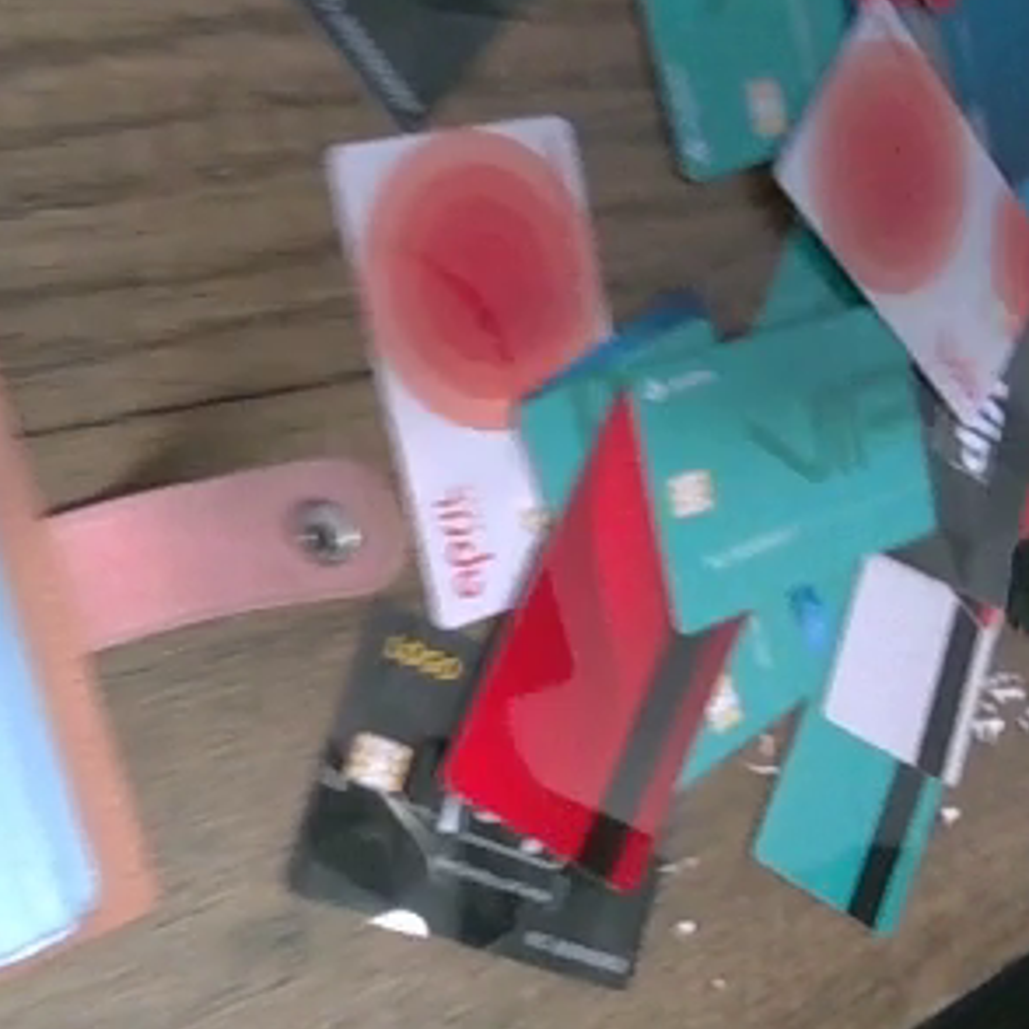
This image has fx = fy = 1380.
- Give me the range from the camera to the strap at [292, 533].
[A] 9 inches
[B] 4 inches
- [A]
